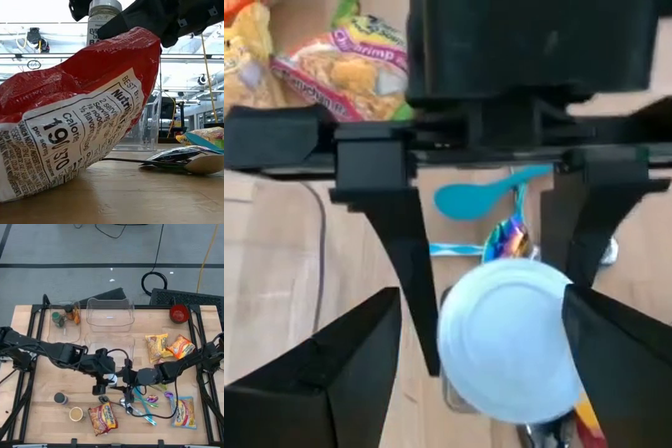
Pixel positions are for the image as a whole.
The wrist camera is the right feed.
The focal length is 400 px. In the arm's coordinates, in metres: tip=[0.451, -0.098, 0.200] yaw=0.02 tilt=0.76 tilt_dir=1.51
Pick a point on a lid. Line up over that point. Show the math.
Lid: at (508, 336)
Spot straight below the gripper: (479, 298)
Error right in the picture ≈ 0.007 m
Error up in the picture ≈ -0.010 m
Picture right, in the arm's axes = (cos(yaw), sin(yaw)) = (cos(0.02), sin(0.02)) = (1.000, 0.020)
Picture up, in the arm's axes = (-sin(yaw), cos(yaw)) = (-0.020, 1.000)
Move = error right × picture right + error up × picture up = 0.007 × (1.000, 0.020) + (-0.010) × (-0.020, 1.000) = (0.007, -0.010) m
New position = tip + move = (0.451, -0.098) + (0.007, -0.010) = (0.458, -0.108) m
Length of the move = √(0.007² + (-0.010)²) = 0.012 m
Already lined up (within 0.02 m)? 0.012 < 0.02, so yes
